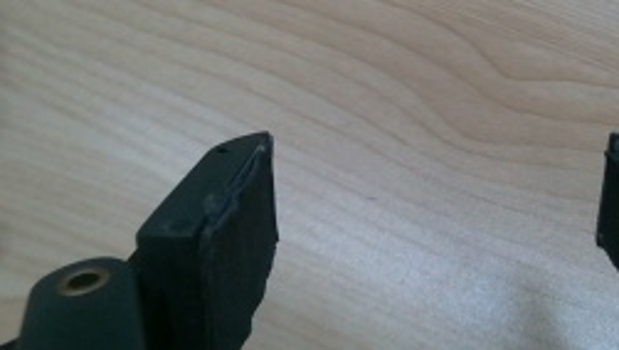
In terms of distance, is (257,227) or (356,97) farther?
(356,97)

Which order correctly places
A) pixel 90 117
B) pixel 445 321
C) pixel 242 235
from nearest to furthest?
pixel 242 235 < pixel 445 321 < pixel 90 117

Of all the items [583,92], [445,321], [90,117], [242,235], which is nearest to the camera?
[242,235]

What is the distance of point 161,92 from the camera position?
17.3cm

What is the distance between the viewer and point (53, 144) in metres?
0.17

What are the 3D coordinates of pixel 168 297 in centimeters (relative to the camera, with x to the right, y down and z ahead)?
(-1.7, 1.5, 7.2)

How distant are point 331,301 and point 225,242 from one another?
0.215 ft

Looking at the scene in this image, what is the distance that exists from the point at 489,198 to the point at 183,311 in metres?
0.09

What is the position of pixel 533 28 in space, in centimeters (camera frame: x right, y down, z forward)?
(7.2, -4.7, 16.1)

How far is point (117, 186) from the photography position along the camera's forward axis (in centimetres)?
16.0

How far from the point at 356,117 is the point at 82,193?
0.260 feet

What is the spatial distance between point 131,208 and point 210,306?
92 mm

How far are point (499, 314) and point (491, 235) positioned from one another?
2.0cm

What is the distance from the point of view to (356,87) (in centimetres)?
16.2

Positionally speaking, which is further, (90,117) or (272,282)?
(90,117)

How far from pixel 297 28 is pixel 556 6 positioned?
0.282 ft

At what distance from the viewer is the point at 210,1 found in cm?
18.7

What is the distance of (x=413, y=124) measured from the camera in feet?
0.50

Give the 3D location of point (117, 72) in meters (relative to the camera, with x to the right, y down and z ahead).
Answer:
(-0.060, -0.033, 0.179)

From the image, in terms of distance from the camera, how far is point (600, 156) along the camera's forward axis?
139 mm

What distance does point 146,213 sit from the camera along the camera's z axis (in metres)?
0.15

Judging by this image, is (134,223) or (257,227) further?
(134,223)

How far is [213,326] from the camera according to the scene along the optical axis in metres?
0.07
